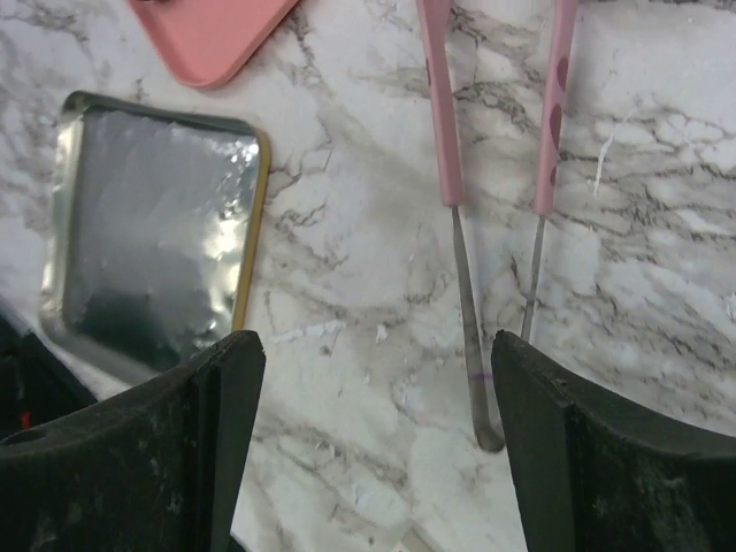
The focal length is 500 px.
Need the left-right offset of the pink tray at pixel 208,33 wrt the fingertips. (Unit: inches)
To be in line with the pink tray at pixel 208,33, the fingertips should slide 4.2 inches to the left.
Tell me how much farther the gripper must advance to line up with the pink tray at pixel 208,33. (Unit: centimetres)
Along the gripper's pointing direction, the pink tray at pixel 208,33 lies ahead of the fingertips by 22.6 centimetres.
